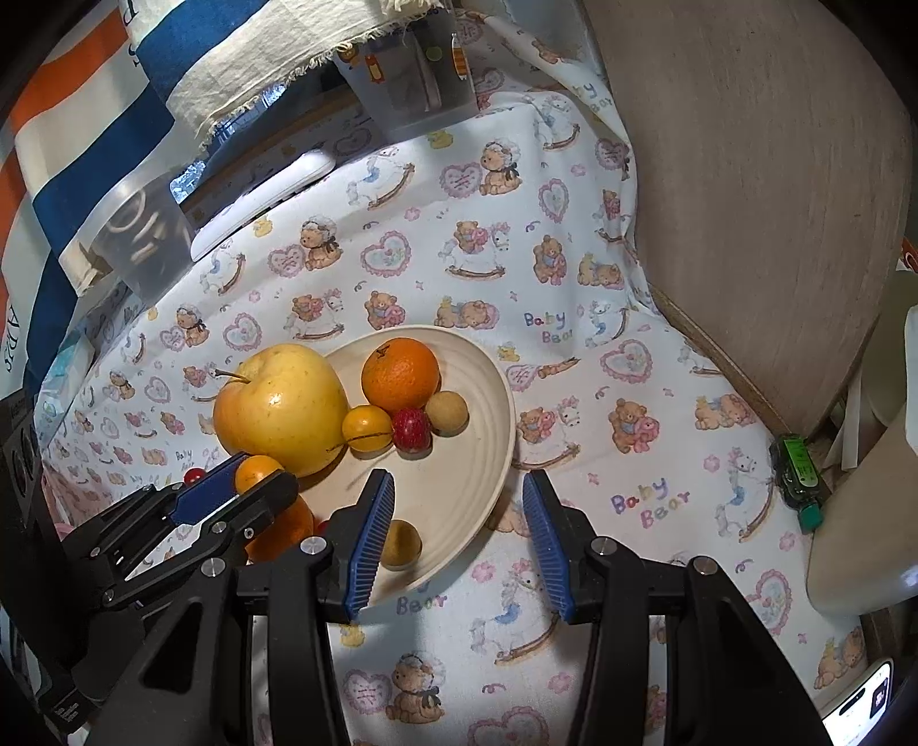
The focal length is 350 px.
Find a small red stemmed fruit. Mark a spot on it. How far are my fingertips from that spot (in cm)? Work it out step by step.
Where the fingertips would meet: pixel (462, 483), depth ≈ 12.9 cm
Small red stemmed fruit: pixel (409, 423), depth ≈ 19.0 cm
Forward = object depth − fingertip depth = 19.0 − 12.9 = 6.1 cm
Right of the fingertips ≈ -2.8 cm
Down from the fingertips ≈ -1.6 cm
Distance = √(forward² + right² + down²) = √(6.1² + (-2.8)² + (-1.6)²) = 6.9 cm
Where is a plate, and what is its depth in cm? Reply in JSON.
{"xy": [447, 493], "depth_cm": 17.9}
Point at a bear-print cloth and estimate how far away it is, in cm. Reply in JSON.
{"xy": [642, 436], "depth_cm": 17.5}
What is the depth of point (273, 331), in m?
0.249
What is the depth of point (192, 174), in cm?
27.3
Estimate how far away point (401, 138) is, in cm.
18.9
